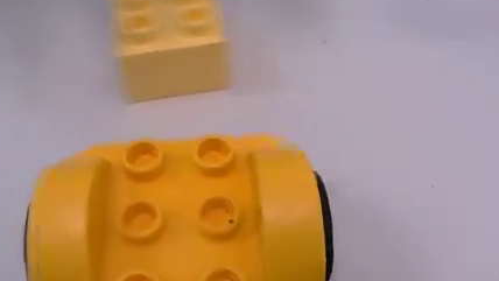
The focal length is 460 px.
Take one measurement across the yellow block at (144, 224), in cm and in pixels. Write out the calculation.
Physical size ≈ 5.5 cm
Endpoints: (27, 232), (321, 214)
Size in the image = √((321 - 27)² + (232 - 214)²) = 295 px
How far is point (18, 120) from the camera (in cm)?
14.2
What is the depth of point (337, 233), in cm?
11.6
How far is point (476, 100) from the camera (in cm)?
14.1
